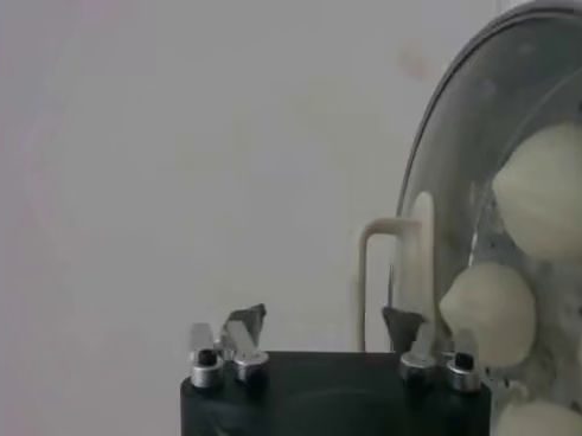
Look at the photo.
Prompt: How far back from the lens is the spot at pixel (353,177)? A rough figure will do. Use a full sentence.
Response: The distance between the lens and the spot at pixel (353,177) is 53 centimeters.

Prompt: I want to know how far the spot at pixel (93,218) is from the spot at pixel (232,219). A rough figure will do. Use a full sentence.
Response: Measured point to point, the spot at pixel (93,218) and the spot at pixel (232,219) are 18 centimeters apart.

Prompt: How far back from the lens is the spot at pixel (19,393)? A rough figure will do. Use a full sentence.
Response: The camera sees the spot at pixel (19,393) at a depth of 49 centimeters.

